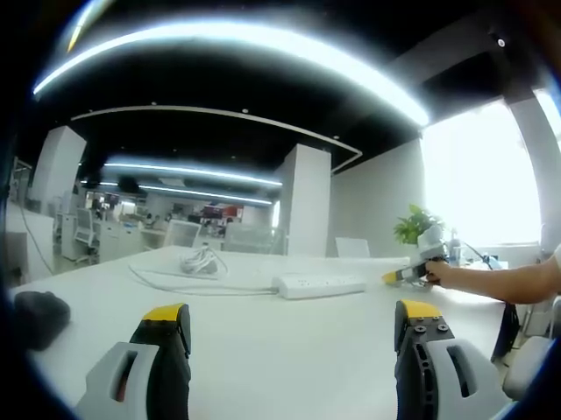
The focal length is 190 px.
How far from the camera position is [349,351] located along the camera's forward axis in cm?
14.9

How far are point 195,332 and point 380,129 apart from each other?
2959 mm

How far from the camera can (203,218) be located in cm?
440.5

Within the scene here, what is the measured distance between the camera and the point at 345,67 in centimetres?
136.9

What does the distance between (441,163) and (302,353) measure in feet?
7.666

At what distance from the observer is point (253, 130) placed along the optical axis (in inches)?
119.14

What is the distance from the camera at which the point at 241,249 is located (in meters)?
1.302

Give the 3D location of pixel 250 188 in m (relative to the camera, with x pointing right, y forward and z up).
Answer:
(-1.026, 4.995, 0.824)

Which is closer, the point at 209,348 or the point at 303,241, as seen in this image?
the point at 209,348

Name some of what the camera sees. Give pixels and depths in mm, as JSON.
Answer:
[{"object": "white power strip", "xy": [318, 285], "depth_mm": 322}, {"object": "white desk", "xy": [289, 350], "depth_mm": 151}]

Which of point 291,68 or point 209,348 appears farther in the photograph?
point 291,68

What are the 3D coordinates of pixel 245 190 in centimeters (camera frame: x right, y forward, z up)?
(-114.6, 498.3, 77.6)

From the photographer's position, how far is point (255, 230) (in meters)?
1.344

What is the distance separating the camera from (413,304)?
0.095 metres

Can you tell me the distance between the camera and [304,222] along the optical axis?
3.118 metres

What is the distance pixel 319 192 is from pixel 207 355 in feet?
10.783

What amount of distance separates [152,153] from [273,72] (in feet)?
11.795

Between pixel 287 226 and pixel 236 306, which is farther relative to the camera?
pixel 287 226
